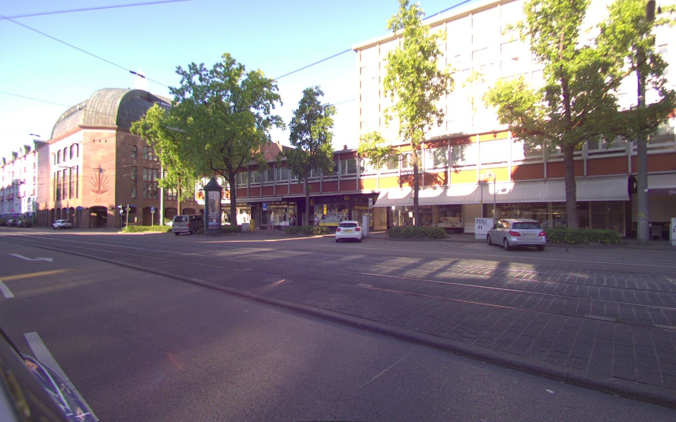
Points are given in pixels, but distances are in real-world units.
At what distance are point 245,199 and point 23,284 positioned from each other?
3640cm

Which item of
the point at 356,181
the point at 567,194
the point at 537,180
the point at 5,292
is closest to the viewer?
the point at 5,292

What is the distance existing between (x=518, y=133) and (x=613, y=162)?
6.17 metres

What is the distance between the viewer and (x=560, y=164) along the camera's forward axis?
23818 mm

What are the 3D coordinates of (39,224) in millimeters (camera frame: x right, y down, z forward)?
(-60998, 2889, 73070)

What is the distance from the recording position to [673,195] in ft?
71.4

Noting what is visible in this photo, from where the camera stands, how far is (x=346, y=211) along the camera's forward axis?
3707 centimetres

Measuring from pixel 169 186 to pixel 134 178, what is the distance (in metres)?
20.7

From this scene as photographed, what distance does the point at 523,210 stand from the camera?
3147cm

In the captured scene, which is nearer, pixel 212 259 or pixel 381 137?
pixel 212 259

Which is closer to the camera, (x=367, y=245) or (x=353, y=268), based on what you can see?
(x=353, y=268)

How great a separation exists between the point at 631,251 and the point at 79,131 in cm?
7098

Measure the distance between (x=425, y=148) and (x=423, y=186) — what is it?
10.2 ft

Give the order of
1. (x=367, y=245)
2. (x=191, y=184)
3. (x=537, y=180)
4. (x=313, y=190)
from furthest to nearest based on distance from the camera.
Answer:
(x=191, y=184)
(x=313, y=190)
(x=537, y=180)
(x=367, y=245)

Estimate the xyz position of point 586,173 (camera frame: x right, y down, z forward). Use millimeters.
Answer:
(16479, -2271, 22865)

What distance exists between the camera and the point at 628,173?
21.6 metres

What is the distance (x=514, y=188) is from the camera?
83.3 ft

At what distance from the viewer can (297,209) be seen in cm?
4339

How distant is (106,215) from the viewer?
64488 mm

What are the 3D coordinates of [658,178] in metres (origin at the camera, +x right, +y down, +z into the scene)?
(18.78, -1.74, 20.22)

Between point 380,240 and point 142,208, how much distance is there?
50719 millimetres

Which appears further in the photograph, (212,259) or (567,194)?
(567,194)

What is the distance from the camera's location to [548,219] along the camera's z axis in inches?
1204
